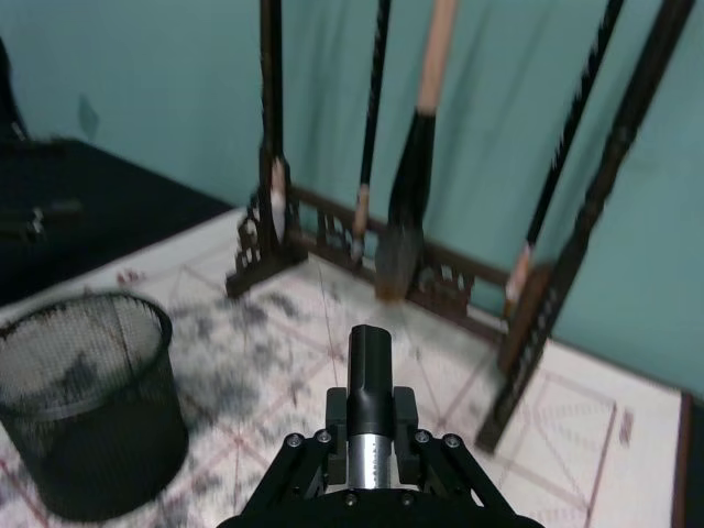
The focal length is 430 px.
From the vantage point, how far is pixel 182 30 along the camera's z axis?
0.51m

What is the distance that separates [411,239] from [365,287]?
152mm

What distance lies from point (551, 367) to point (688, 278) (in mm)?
121

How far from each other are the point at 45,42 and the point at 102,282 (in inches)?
20.36

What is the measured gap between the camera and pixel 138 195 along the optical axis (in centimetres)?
57.6

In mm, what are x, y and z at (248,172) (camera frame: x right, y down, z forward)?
(-128, -117, 550)

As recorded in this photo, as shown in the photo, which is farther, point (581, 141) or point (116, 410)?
point (581, 141)

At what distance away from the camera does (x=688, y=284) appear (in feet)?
1.07

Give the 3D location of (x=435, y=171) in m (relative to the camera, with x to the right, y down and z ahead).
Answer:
(0.080, -0.088, 0.406)

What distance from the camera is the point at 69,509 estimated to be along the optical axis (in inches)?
8.91

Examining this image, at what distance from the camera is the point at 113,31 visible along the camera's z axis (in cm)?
58.1

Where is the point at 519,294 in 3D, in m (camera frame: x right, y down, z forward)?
(0.107, 0.019, 0.271)

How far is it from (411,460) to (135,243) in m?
0.43

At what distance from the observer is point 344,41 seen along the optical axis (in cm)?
40.2

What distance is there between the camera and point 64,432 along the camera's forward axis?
19.4 cm

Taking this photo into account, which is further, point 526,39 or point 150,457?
point 526,39

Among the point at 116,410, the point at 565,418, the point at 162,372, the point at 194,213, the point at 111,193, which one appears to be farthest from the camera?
the point at 111,193

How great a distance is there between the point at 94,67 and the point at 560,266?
697mm

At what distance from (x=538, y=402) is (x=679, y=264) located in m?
0.15

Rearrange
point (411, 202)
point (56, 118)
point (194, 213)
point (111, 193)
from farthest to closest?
point (56, 118) > point (111, 193) > point (194, 213) > point (411, 202)

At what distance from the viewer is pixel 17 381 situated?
0.754ft

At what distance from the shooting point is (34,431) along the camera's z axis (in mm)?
192

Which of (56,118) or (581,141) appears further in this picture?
(56,118)
